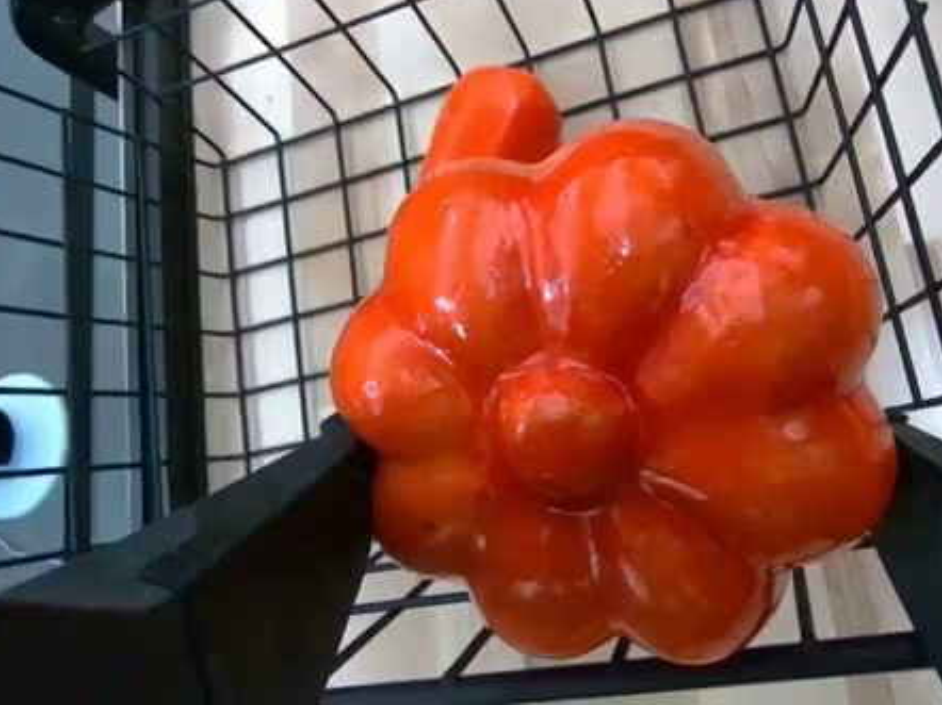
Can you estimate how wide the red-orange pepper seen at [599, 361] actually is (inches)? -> I'd say 2.8 in.
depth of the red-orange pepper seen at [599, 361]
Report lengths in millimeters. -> Maybe 86 mm.
